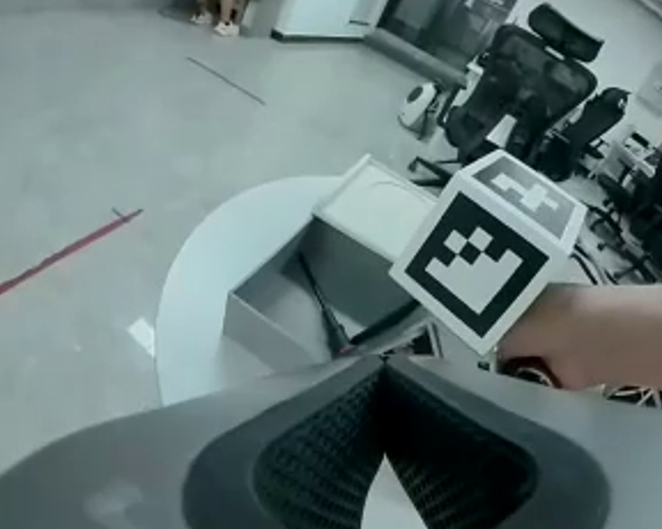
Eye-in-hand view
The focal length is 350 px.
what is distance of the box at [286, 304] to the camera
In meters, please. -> 0.316 meters.
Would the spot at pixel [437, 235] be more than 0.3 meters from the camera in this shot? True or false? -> False.
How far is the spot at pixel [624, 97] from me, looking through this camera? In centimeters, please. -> 166.5 centimeters.
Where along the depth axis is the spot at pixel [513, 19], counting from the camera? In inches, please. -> 134.6 inches.
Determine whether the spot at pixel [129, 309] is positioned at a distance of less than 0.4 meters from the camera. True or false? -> False.
